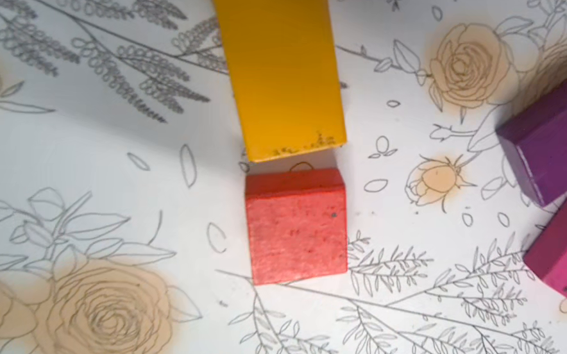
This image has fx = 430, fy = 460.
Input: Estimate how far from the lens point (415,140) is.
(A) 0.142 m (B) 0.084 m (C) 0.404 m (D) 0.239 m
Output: (A) 0.142 m
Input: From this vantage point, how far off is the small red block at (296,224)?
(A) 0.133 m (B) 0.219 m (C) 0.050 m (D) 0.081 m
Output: (A) 0.133 m
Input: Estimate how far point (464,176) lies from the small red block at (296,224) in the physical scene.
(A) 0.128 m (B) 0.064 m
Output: (B) 0.064 m
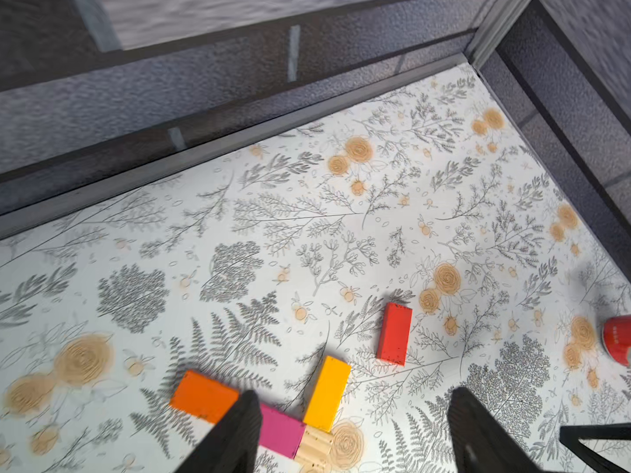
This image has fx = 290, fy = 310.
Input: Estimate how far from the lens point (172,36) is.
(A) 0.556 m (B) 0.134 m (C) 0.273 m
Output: (C) 0.273 m
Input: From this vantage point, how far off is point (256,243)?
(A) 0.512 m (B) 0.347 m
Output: (B) 0.347 m
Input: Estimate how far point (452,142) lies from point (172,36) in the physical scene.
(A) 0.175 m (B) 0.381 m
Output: (B) 0.381 m
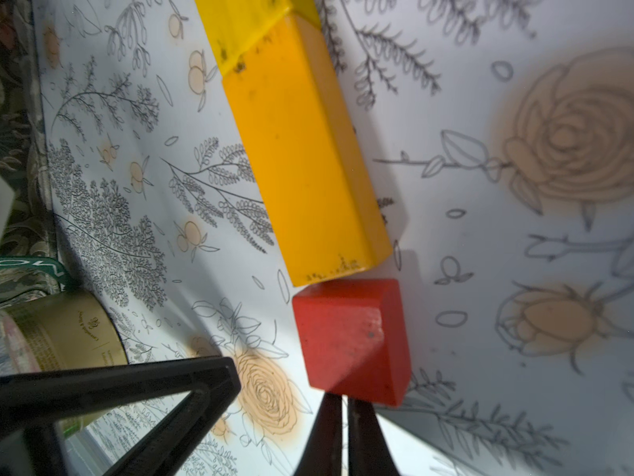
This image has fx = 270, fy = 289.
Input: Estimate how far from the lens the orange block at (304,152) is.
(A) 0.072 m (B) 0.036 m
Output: (A) 0.072 m
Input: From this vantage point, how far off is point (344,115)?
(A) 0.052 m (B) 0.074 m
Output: (B) 0.074 m
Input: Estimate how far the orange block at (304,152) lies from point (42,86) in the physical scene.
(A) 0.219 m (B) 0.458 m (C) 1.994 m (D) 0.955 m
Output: (A) 0.219 m
